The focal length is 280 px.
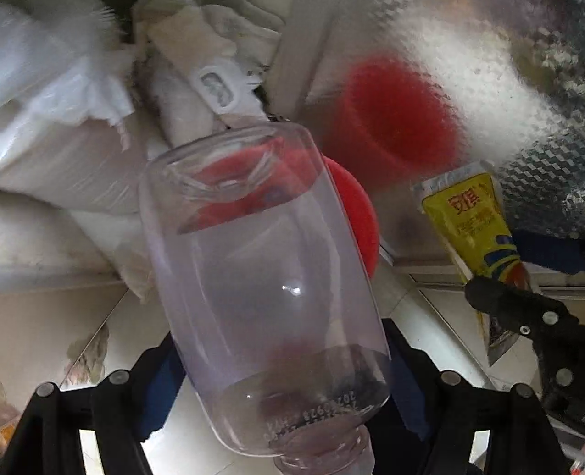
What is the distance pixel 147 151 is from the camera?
352 millimetres

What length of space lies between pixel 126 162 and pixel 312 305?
29.7 cm

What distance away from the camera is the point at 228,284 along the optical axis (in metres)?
0.074

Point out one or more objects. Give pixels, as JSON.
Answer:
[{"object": "clear empty plastic bottle", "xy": [260, 286]}]

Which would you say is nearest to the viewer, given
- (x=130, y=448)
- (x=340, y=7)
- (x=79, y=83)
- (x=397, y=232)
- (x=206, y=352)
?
(x=130, y=448)

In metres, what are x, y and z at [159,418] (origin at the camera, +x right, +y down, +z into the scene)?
(-0.039, 0.054, 0.065)

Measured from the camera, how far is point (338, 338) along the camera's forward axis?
0.245 feet

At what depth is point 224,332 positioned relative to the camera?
7.2 centimetres

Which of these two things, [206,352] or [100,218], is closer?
[206,352]

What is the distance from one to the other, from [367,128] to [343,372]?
0.272m

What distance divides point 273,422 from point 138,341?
535 millimetres

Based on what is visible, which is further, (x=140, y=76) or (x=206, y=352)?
(x=140, y=76)

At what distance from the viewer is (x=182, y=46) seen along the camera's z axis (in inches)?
9.02

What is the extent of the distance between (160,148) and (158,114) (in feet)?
0.188

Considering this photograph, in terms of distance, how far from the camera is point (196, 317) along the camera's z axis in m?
0.072

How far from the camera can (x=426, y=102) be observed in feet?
0.644

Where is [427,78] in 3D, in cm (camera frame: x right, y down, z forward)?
(10.6, -12.4, 17.6)

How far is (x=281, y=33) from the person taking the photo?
0.749 ft
